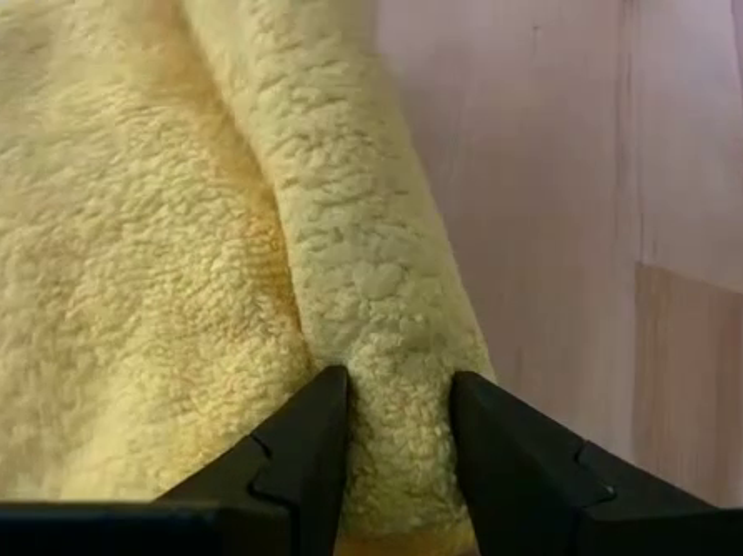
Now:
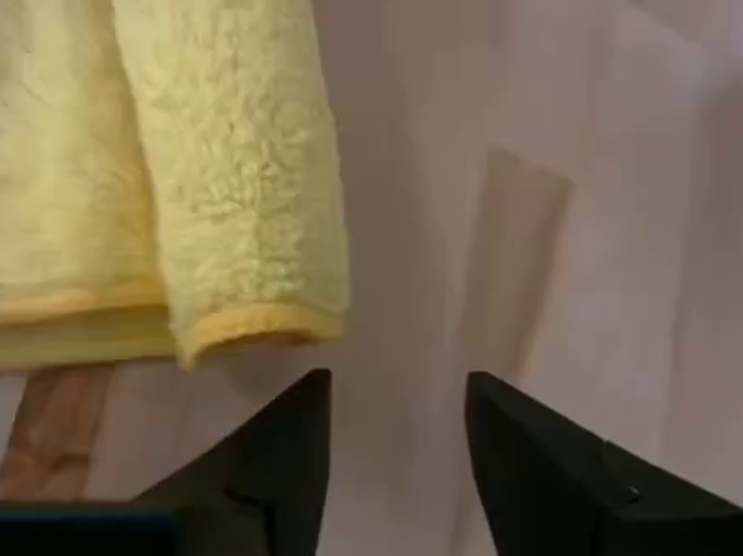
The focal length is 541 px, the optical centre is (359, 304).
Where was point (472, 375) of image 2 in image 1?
on the gripper
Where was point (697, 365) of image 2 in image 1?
out of view
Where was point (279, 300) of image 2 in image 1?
moved
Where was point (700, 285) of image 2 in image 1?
out of view
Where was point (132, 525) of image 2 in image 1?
on the gripper
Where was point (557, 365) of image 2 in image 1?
out of view
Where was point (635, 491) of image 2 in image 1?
on the gripper
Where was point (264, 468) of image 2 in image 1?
on the gripper
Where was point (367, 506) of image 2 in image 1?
out of view
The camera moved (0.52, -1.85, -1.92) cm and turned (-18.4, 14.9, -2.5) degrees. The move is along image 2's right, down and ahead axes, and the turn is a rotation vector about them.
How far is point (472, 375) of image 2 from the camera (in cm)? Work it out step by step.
Match in image 1: it moves with the camera, so can't triangulate
Depth ≈ 10.5 cm
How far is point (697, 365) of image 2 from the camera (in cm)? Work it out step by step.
Match in image 1: out of view, so can't triangulate
Depth ≈ 17.5 cm
